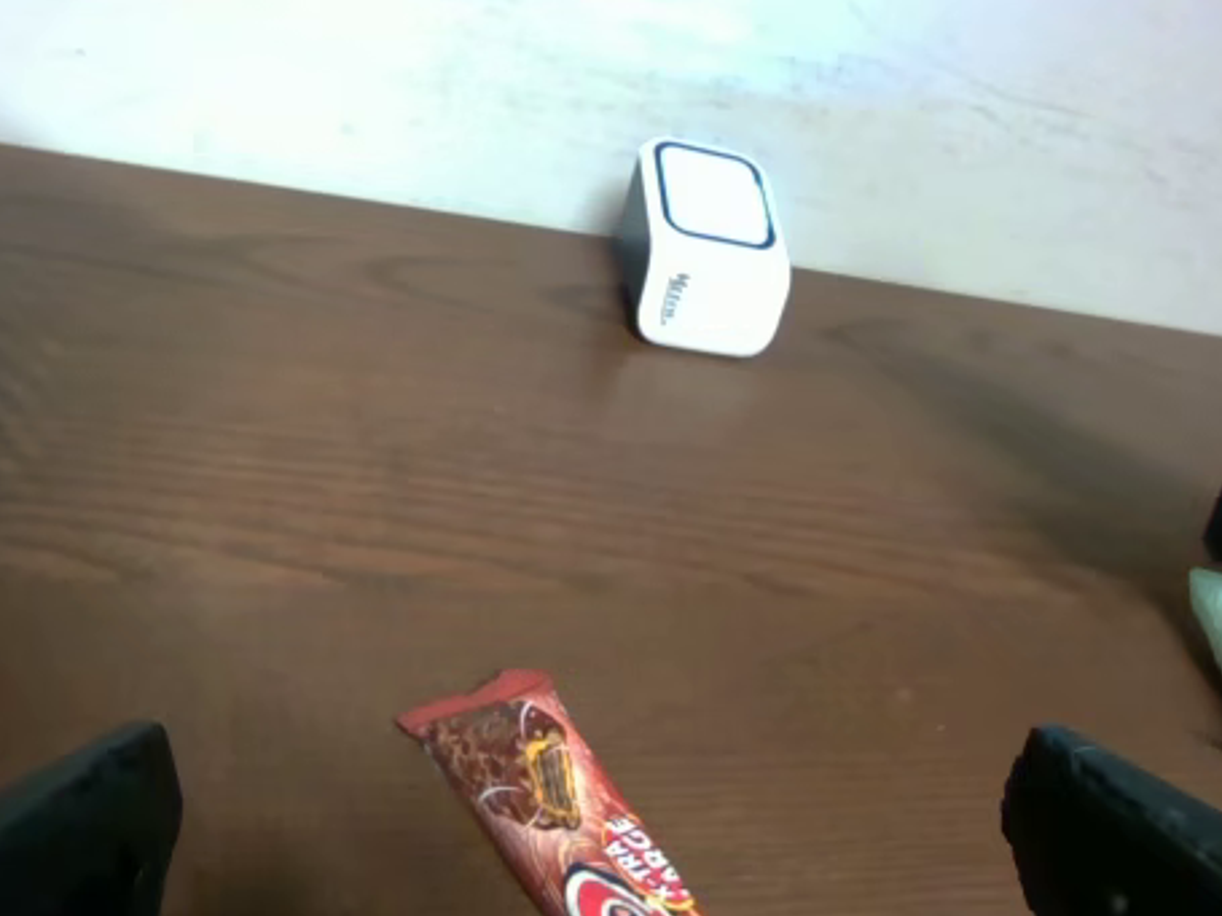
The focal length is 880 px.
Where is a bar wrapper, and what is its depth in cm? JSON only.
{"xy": [589, 863], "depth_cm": 25.3}
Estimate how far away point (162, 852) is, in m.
0.09
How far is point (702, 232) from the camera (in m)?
0.50
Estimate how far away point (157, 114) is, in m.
0.52
